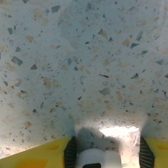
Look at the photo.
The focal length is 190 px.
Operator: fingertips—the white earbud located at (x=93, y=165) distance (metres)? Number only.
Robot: 0.013
